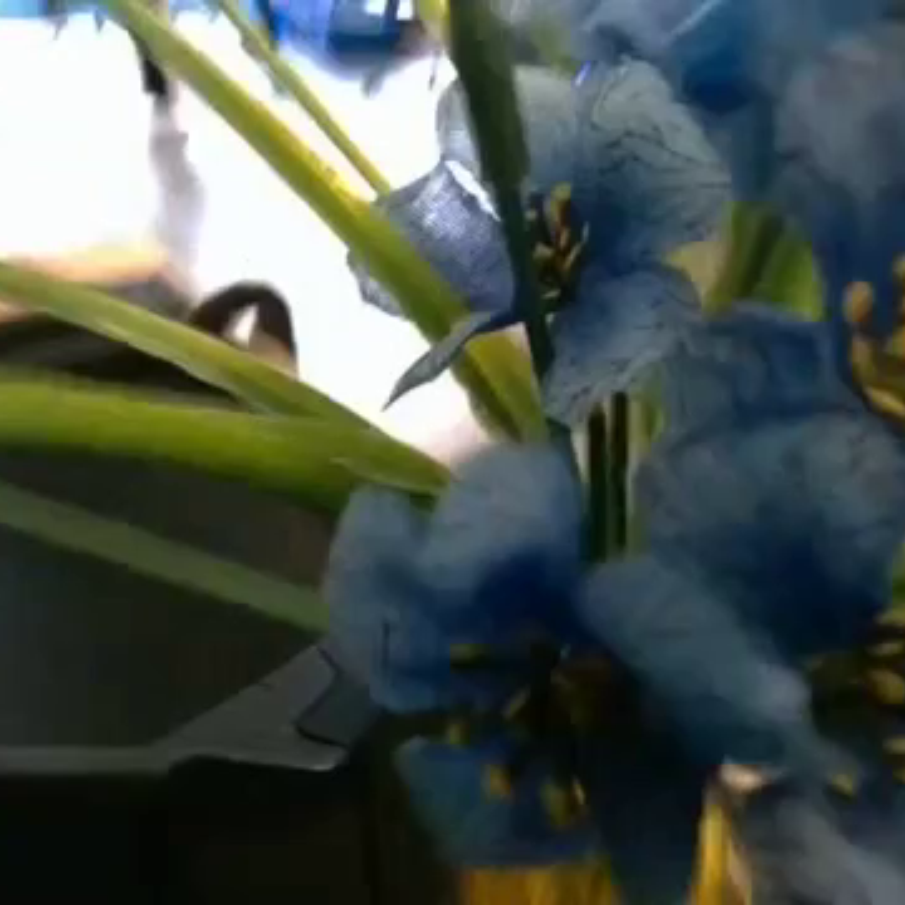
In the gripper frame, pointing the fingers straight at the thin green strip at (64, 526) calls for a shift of 24.8 centimeters left and 11.4 centimeters down.
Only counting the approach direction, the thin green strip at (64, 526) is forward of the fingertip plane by 24.9 centimeters.
